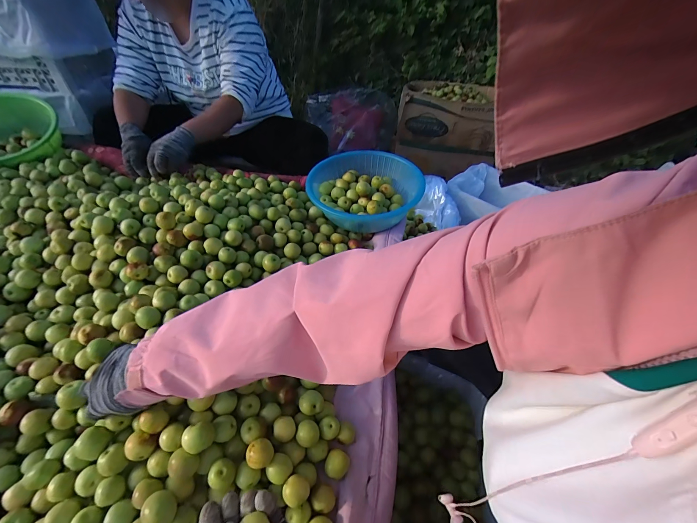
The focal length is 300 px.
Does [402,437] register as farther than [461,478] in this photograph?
Yes

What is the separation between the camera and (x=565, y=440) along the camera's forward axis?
0.193m

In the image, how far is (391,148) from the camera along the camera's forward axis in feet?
5.654

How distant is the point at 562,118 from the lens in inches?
3.85

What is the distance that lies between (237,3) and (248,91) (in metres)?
0.220

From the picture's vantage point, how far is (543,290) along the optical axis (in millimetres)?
157

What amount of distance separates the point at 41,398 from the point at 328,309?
477mm

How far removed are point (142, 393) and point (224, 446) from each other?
0.486ft

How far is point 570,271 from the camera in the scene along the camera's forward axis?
0.146 metres

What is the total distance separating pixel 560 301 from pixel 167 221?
641 millimetres

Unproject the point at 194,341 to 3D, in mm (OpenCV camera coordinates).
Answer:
(-151, 79, 297)

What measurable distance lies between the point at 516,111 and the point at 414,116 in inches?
63.12

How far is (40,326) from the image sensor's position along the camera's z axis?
0.508 meters

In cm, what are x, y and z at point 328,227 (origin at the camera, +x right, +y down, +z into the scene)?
(-4.8, -8.1, 71.8)

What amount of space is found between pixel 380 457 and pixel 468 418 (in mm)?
303

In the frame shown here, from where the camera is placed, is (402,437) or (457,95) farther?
(457,95)

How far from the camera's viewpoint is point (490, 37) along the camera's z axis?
6.449ft

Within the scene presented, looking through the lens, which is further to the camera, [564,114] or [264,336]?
[264,336]

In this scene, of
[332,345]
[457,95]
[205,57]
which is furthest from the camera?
[457,95]

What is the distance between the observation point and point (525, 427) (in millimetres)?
229

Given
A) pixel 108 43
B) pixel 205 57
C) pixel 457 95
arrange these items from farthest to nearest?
1. pixel 457 95
2. pixel 108 43
3. pixel 205 57

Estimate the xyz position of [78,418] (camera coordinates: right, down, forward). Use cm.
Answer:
(-36.4, 21.2, 40.9)

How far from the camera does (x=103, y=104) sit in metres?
1.051
